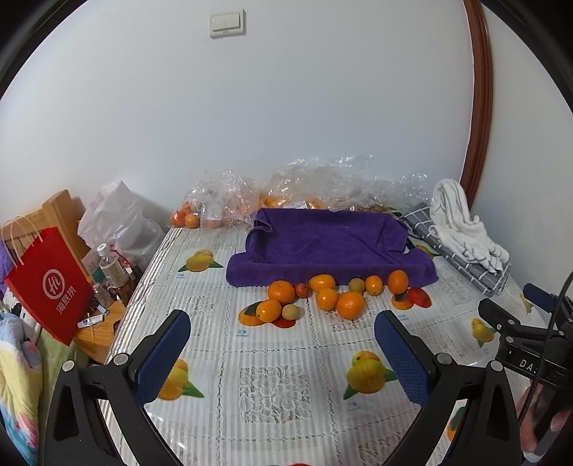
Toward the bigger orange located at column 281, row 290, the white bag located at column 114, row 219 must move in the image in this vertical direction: down.
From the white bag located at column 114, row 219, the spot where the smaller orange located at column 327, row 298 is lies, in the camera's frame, 19.3 in to the right, 5.7 in down and 4.9 in back.
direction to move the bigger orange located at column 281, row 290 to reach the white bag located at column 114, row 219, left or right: left
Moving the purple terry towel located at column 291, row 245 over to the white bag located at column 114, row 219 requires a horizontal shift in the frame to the left.
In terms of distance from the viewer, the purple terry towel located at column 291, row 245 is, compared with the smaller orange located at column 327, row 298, farther.
